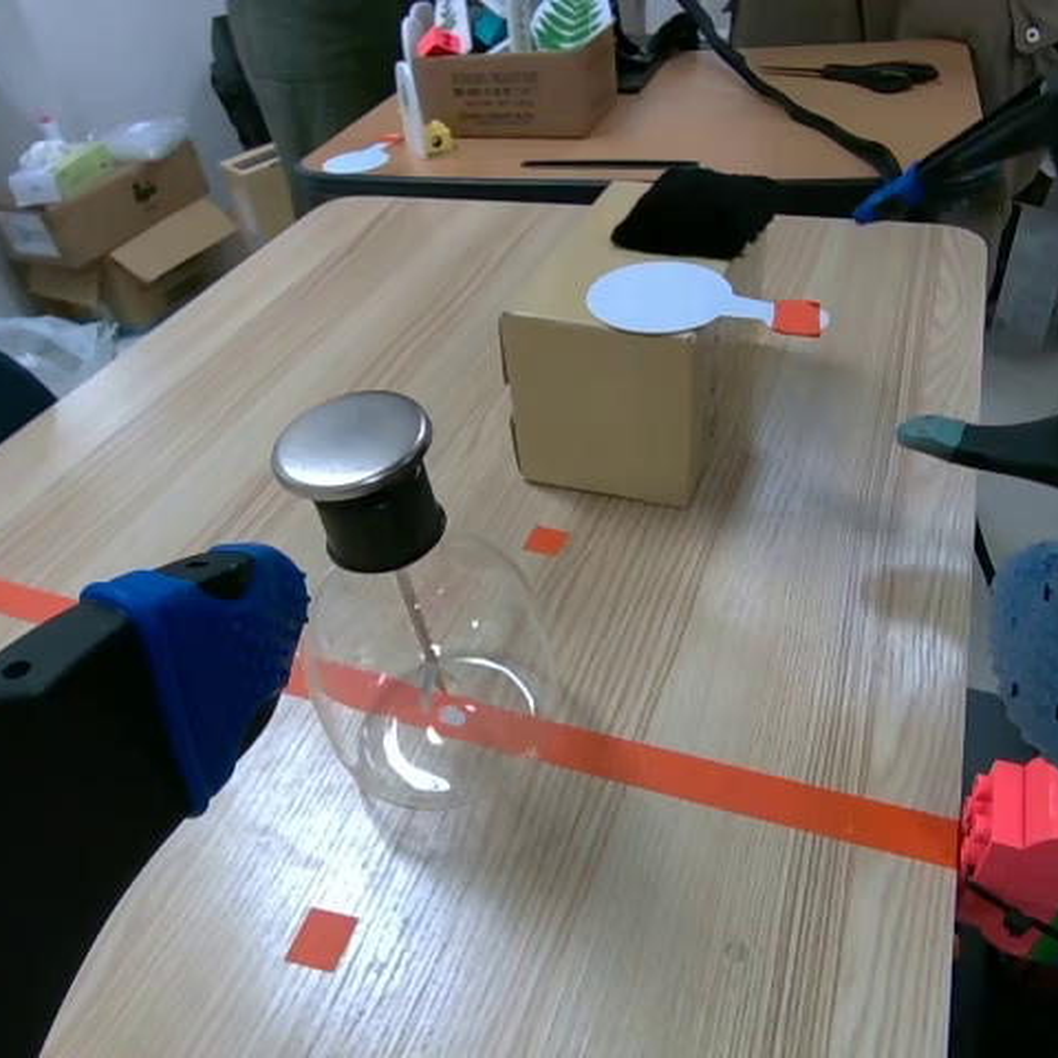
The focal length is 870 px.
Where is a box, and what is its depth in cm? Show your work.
Position in the image: (512, 93)
Opposite edges: (421, 109), (615, 80)
Span in the image = sqrt((615 - 421)**2 + (109 - 80)**2) = 196 px
Actual span ~ 21.1 cm
Distance from the camera = focal length * actual span / span in the image = 870 * 21.1 / 196 = 93.7 cm
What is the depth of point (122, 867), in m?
0.084
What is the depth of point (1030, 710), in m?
0.102
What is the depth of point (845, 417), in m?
0.510
